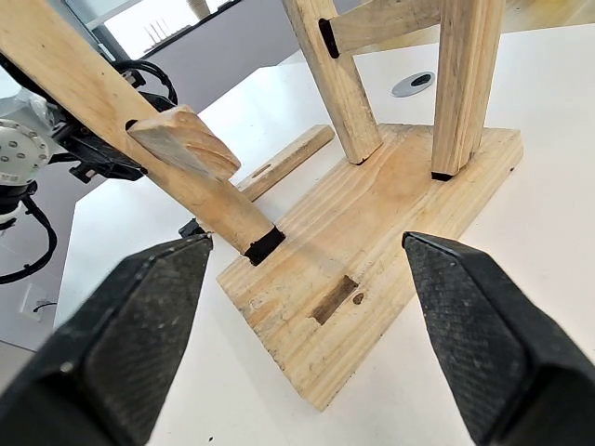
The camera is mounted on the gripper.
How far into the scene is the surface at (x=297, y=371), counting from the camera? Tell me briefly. The z-distance from the camera to the surface at (x=297, y=371) is 15.9 centimeters.
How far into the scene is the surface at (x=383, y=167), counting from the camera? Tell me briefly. The z-distance from the camera to the surface at (x=383, y=167) is 25.3 centimeters.
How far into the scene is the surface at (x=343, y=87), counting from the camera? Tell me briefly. The z-distance from the camera to the surface at (x=343, y=87) is 23.5 centimeters.
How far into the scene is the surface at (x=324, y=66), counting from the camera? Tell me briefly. The z-distance from the camera to the surface at (x=324, y=66) is 22.2 centimeters.
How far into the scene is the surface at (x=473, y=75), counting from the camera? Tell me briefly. The z-distance from the camera to the surface at (x=473, y=75) is 16.1 centimeters.
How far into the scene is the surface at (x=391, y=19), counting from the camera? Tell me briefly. The z-distance from the camera to the surface at (x=391, y=19) is 17.4 centimeters.
